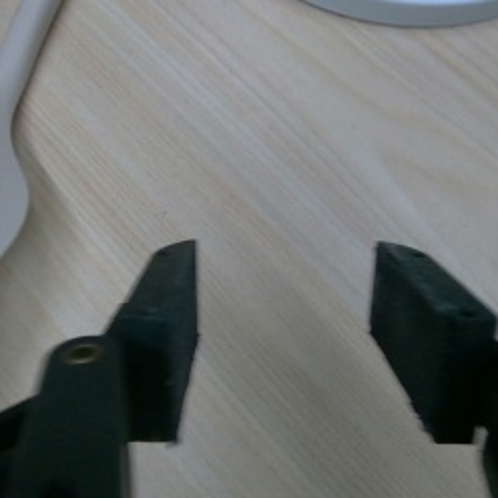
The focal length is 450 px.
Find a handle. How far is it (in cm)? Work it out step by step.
Position in the image: (3, 84)
Opposite edges: (3, 46), (33, 59)
Span in the image = sqrt((33 - 3)^2 + (59 - 46)^2) = 33 px
True span: about 1.2 cm
Depth = focal length * true span / span in the image = 450 * 1.2 / 33 = 16.4 cm
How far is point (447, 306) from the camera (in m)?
0.075
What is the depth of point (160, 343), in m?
0.071
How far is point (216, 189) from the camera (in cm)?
17.2
